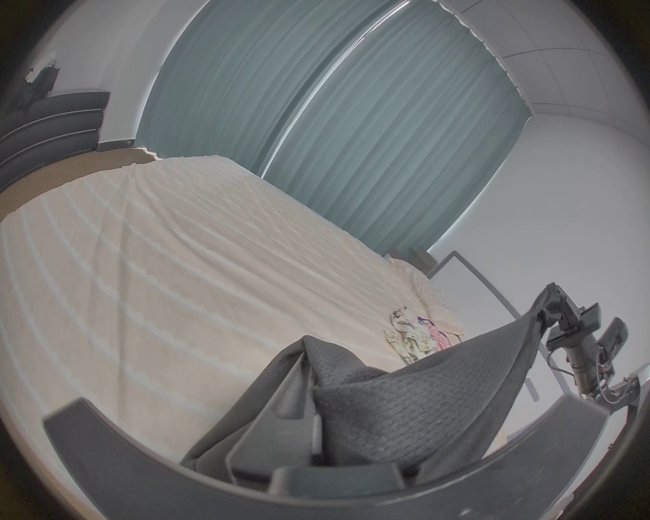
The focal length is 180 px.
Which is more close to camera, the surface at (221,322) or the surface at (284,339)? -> The surface at (221,322)
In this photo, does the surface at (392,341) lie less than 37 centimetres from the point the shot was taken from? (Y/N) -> N
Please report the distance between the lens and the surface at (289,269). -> 54.1 centimetres
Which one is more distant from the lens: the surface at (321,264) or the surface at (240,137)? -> The surface at (240,137)
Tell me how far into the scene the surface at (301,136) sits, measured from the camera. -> 121.7 centimetres
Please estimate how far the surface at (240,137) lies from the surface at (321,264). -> 133.7 centimetres
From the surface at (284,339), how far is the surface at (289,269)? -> 23.9 centimetres
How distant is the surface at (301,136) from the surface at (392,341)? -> 148.6 centimetres
